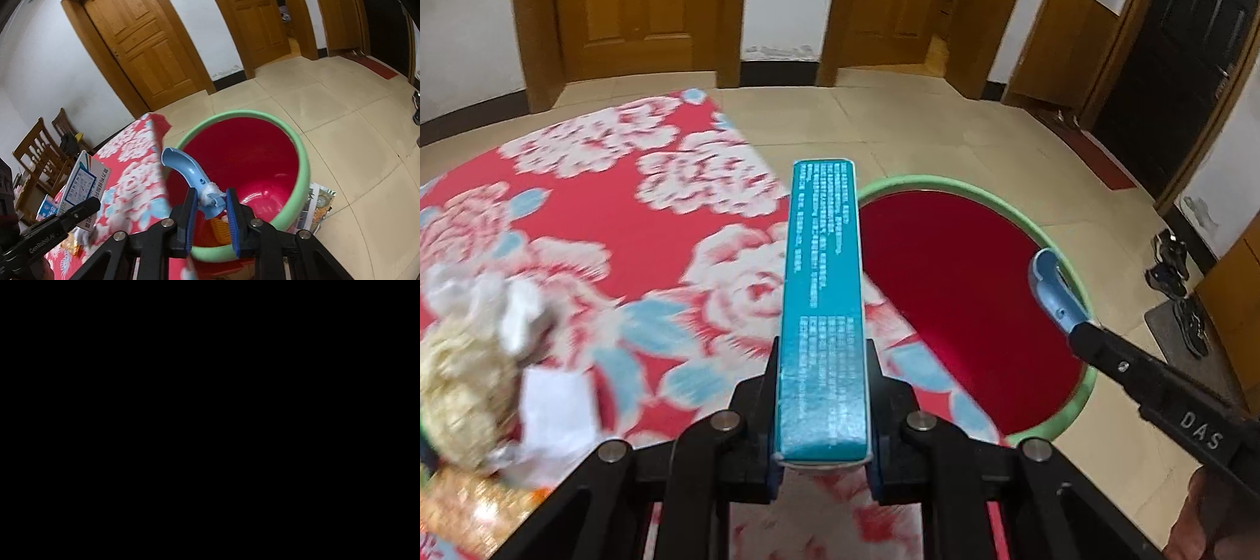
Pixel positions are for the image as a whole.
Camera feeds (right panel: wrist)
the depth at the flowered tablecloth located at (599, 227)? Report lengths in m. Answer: 0.212 m.
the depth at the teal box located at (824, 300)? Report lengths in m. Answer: 0.092 m.
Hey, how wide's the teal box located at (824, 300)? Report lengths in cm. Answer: 2.0 cm.
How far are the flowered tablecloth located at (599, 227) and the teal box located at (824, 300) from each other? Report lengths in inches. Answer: 7.5 in.
